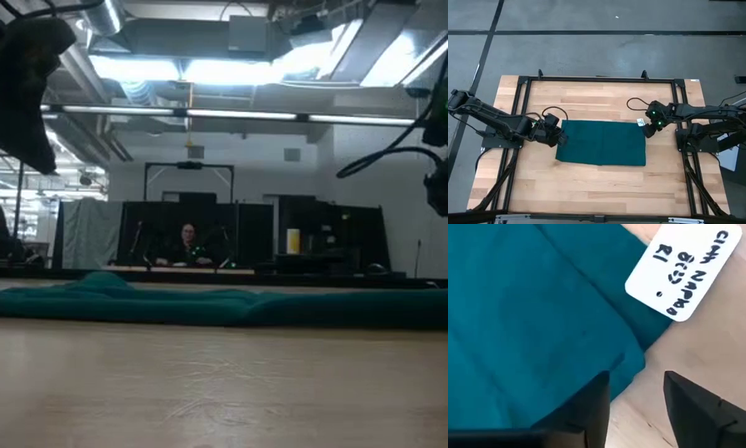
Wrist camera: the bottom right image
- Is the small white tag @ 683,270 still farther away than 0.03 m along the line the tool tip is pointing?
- No
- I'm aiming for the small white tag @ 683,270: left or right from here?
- Right
